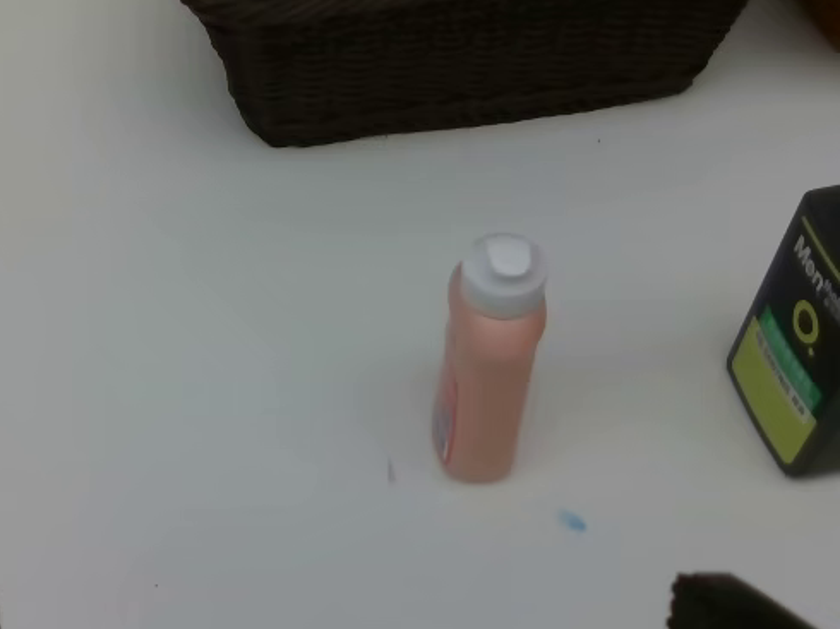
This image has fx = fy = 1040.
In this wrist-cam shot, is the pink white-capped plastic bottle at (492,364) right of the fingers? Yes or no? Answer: Yes.
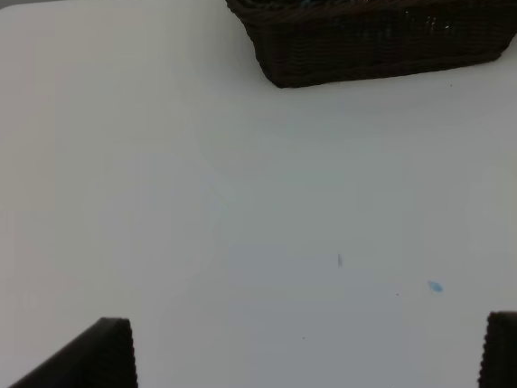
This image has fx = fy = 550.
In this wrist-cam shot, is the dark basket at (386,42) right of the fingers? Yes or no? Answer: Yes.
